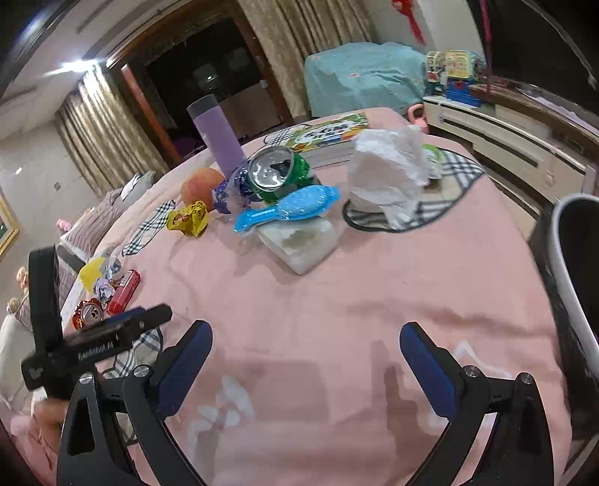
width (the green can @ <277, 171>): 6.2 cm
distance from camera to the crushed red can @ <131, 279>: 30.8 cm
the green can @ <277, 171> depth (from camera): 22.0 cm
